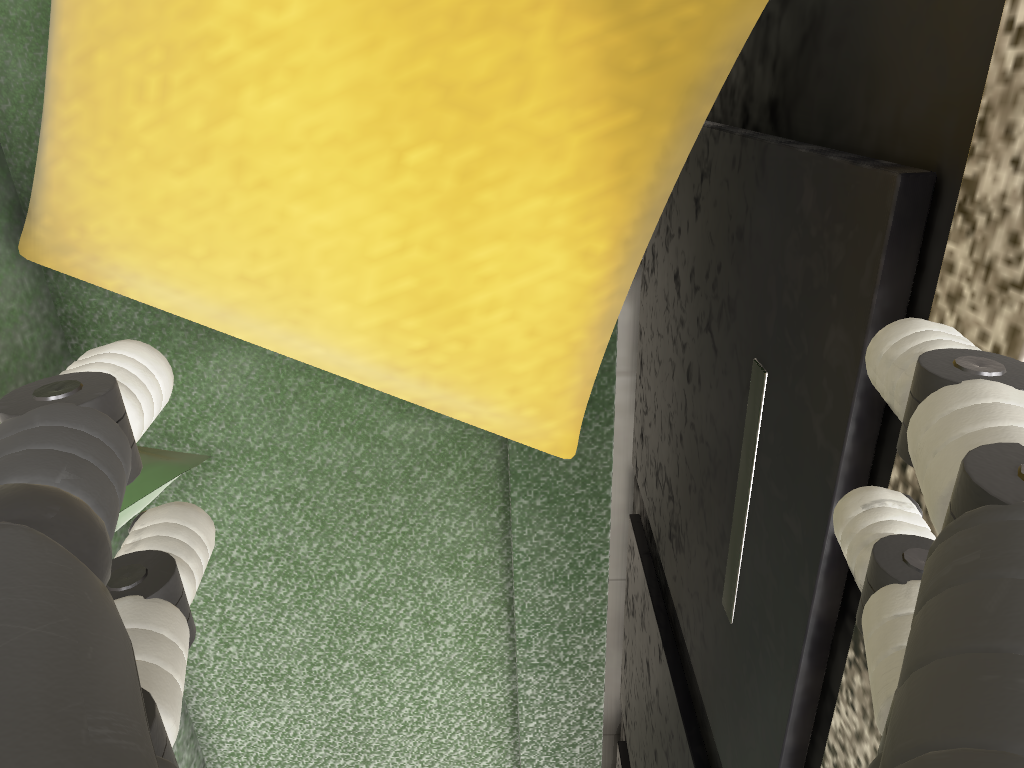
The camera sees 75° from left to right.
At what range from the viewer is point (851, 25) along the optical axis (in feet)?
1.387

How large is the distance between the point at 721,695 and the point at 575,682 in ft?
0.543

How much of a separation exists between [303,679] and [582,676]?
1.073 ft

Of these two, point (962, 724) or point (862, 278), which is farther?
point (862, 278)

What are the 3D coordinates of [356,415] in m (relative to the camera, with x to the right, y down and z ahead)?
(-0.149, 0.030, 0.640)

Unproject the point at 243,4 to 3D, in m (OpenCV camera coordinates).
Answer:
(-0.159, -0.224, 0.395)

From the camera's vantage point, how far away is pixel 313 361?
1.768 ft

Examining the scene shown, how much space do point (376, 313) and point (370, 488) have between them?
0.845ft

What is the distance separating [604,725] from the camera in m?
1.677

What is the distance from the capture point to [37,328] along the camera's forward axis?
0.574 meters

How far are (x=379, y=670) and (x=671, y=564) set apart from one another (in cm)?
39.5

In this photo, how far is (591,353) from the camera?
0.503 meters

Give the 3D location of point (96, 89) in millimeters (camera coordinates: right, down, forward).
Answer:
(-273, -194, 440)

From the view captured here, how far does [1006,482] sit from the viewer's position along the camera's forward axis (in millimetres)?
72

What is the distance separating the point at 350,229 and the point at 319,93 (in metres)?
0.083

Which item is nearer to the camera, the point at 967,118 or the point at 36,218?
the point at 967,118

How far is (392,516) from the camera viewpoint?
0.689 m

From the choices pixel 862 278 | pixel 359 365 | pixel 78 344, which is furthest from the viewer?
pixel 78 344

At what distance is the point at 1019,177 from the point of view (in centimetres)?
24.4

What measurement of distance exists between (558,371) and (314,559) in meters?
0.380

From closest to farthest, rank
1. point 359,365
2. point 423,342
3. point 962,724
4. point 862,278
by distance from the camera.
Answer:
point 962,724, point 862,278, point 423,342, point 359,365

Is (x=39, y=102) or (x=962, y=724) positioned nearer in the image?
(x=962, y=724)

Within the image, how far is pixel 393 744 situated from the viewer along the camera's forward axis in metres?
0.832
